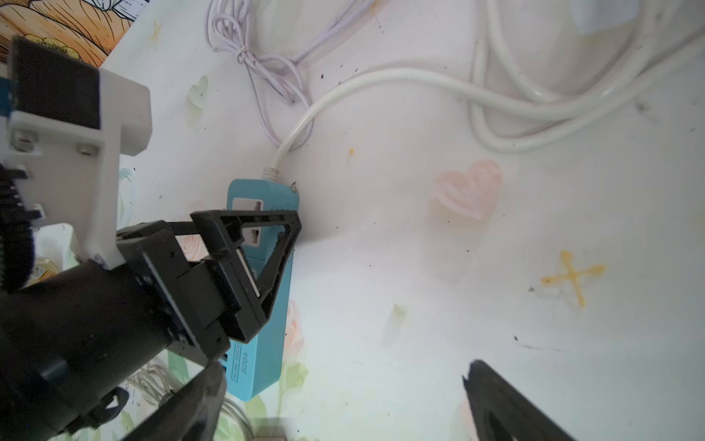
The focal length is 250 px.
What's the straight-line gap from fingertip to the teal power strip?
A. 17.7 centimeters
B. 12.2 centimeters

B. 12.2 centimeters

